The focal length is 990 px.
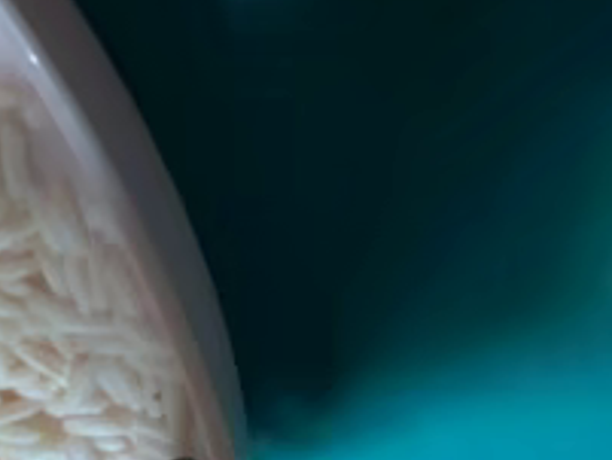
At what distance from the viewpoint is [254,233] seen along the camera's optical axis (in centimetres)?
9.2

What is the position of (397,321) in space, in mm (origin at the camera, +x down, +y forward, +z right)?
(8, 95, 8)

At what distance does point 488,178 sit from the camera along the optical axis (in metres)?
0.085

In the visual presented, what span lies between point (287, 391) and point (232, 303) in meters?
0.011

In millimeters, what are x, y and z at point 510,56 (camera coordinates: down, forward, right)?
(-14, 79, 16)

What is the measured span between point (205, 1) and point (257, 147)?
1.4 cm

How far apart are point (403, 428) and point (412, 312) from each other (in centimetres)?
1.4

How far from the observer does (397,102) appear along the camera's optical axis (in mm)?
82

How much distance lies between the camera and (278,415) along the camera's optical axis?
104 mm

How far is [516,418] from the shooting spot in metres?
0.098

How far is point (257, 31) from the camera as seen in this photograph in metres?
0.082

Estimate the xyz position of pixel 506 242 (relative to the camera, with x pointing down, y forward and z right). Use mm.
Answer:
(1, 88, 17)

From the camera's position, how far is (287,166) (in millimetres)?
88

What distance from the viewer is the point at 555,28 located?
0.077 meters

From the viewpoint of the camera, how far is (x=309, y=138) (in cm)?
8.6
